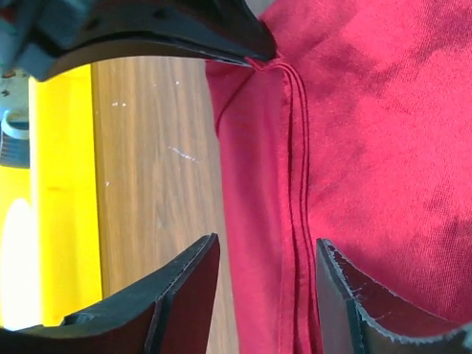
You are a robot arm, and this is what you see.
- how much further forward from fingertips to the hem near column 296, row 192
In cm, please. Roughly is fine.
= 5
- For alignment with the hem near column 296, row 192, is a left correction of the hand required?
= Nope.
